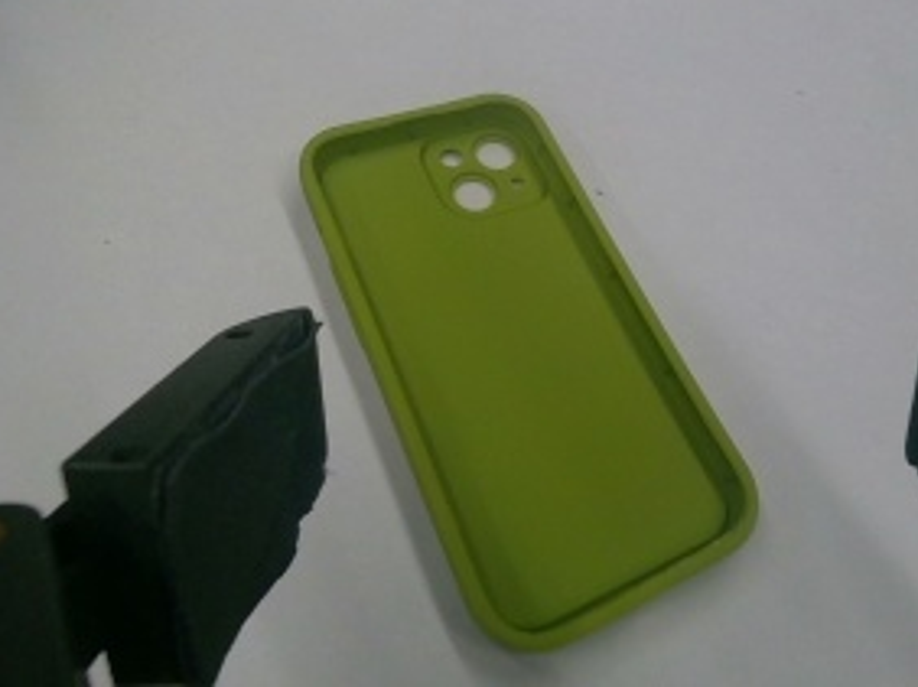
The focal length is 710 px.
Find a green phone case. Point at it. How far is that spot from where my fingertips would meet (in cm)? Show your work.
Where the fingertips would meet: pixel (607, 337), depth ≈ 11.2 cm
Green phone case: pixel (584, 476), depth ≈ 18.0 cm
Ahead = object depth − fingertip depth = 18.0 − 11.2 = 6.8 cm
Right of the fingertips ≈ -0.1 cm
Down from the fingertips ≈ 3.9 cm
Total distance = √(ahead² + right² + down²) = √(6.8² + (-0.1)² + 3.9²) = 7.8 cm
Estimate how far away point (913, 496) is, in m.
0.195
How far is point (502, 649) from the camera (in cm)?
15.9
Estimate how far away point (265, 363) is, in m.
0.081
